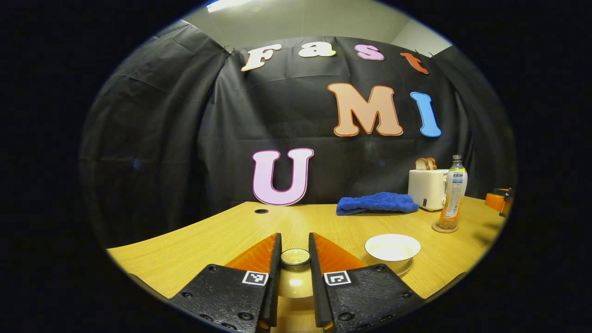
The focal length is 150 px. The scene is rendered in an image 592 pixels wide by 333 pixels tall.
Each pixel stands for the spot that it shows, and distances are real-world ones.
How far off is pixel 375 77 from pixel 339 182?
691 millimetres

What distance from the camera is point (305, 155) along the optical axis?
66.7 centimetres

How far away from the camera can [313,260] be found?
3.56 inches

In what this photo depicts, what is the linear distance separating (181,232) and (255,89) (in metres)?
0.818

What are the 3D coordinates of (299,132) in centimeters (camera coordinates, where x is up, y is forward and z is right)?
(19.5, 67.1, 2.0)

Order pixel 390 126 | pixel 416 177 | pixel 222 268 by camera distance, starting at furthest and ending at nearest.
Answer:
pixel 390 126 → pixel 416 177 → pixel 222 268

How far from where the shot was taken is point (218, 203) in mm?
612

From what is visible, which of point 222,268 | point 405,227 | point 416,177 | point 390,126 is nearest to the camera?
point 222,268

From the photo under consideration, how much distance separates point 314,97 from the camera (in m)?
0.652

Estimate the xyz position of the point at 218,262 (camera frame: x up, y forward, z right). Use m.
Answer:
(-0.176, 0.176, -0.126)

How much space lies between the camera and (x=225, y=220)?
38.7 cm

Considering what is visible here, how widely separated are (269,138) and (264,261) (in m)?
0.663

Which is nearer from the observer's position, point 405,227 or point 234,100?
point 405,227

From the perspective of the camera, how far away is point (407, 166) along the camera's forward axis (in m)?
0.557

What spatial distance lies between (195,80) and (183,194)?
669 millimetres

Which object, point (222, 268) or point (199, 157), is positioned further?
point (199, 157)

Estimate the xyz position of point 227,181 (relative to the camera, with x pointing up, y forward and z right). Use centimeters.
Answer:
(-6.8, 64.5, -31.7)

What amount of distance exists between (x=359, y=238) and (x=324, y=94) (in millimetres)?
703

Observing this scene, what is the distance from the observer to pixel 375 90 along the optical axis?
57.6cm

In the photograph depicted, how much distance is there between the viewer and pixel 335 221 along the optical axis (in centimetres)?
41.6

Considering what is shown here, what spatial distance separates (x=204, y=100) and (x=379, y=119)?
878mm

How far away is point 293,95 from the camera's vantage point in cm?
67.1
